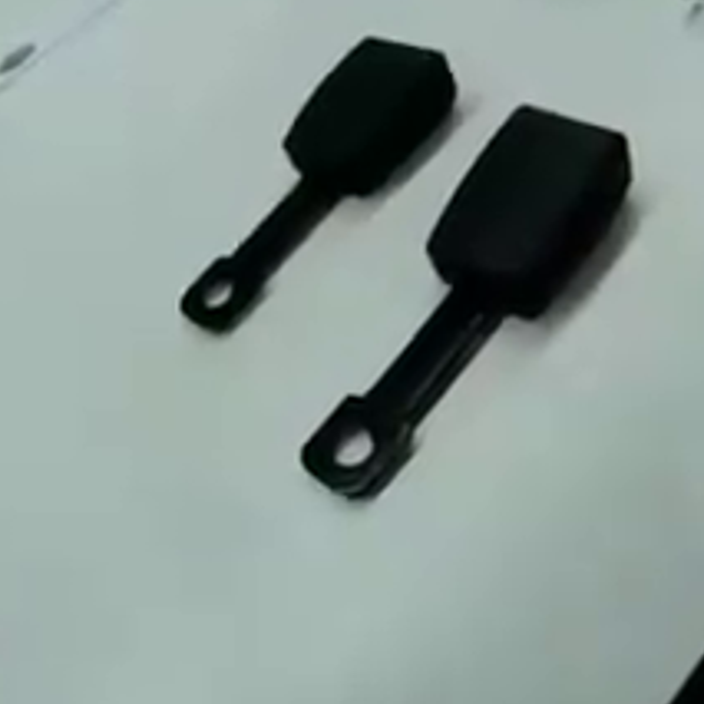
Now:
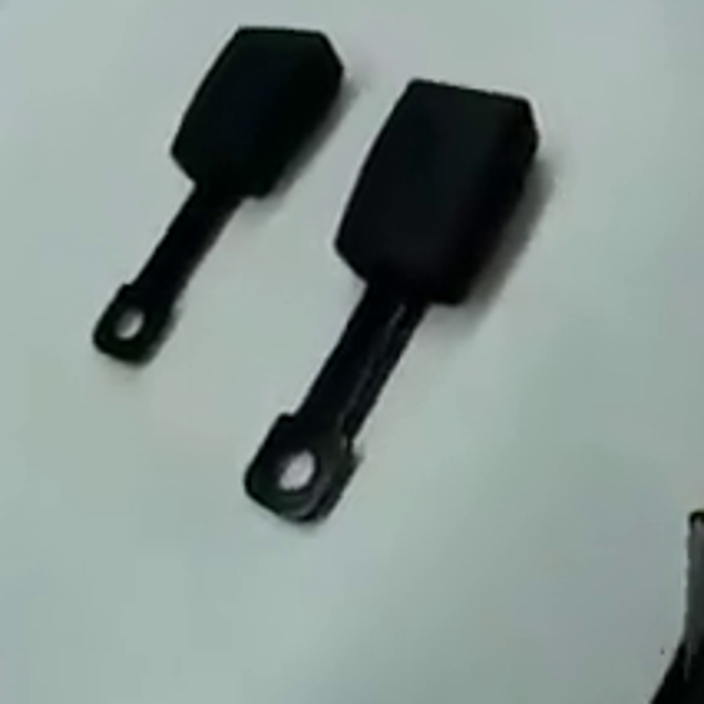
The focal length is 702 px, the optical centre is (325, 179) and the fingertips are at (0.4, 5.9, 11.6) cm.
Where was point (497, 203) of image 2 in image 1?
[586, 227]
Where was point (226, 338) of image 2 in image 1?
[309, 319]
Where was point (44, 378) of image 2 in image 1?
[119, 342]
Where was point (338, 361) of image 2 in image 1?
[413, 354]
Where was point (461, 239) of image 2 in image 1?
[548, 257]
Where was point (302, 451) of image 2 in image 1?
[363, 432]
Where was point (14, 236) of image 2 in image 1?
[116, 204]
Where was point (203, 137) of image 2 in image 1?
[315, 134]
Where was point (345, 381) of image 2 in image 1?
[416, 373]
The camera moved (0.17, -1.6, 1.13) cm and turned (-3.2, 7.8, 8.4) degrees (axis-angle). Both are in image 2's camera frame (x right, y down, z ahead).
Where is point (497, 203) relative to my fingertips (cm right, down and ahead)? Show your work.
In image 1: (586, 227)
Lens distortion: small
Corrected for the turn = (586, 227) rotated by (3.2, -7.8, -8.4) degrees = (483, 156)
Disparity in y = 156 - 203 = -47 px
Pixels from centre = 156 - 179 = -23 px
Depth = (focal length * move down - pixels from centre * move ahead) / disparity = (702 * (-1.6) - (-23) * 1.13) / (-47) = (-1123.2 - (-25.99)) / (-47) = -1097.21 / (-47) = 23.3 cm
Right of the camera = (x - centre x) * depth / focal length = (497 - 325) * 23.3 / 702 = 5.7 cm
Down from the camera = (y - centre y) * depth / focal length = (203 - 179) * 23.3 / 702 = 0.8 cm
Offset = (right, down, depth) - fingertips = (5.7, 0.8, 23.3) - (0.4, 5.9, 11.6) = (5.3, -5.1, 11.7) cm
If I closed now, would that point be between the fingertips? no
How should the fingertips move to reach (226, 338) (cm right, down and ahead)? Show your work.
In image 1: (309, 319)
Lens distortion: small
Corrected for the turn = (309, 319) rotated by (3.2, -7.8, -8.4) degrees = (231, 288)
Disparity in y = 288 - 338 = -50 px
Pixels from centre = 288 - 179 = 109 px
Depth = (focal length * move down - pixels from centre * move ahead) / disparity = (702 * (-1.6) - 109 * 1.13) / (-50) = (-1123.2 - 123.17) / (-50) = -1246.37 / (-50) = 24.9 cm
Right of the camera ~ -3.6 cm
Down from the camera ~ 5.8 cm
Offset = (right, down, depth) - fingertips = (-3.6, 5.8, 24.9) - (0.4, 5.9, 11.6) = (-4.0, -0.1, 13.3) cm
If I closed now, would that point be between the fingertips? no
